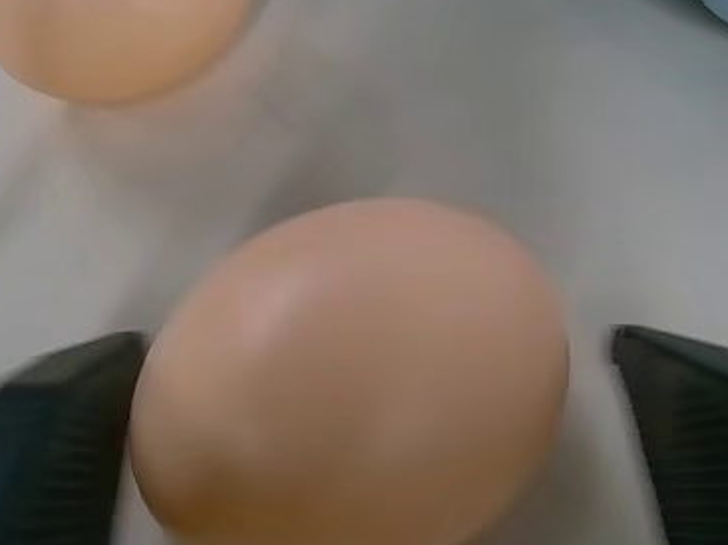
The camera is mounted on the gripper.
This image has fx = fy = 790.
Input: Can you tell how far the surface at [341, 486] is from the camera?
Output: Maybe 0.079 metres.
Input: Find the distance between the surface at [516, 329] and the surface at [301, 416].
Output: About 0.025 metres apart.
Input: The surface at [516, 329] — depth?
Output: Maybe 0.085 metres.
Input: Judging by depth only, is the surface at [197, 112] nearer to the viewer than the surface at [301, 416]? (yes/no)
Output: No.
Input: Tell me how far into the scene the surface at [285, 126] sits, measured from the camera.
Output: I'd estimate 0.150 metres.
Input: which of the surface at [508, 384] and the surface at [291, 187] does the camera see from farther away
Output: That's the surface at [291, 187].
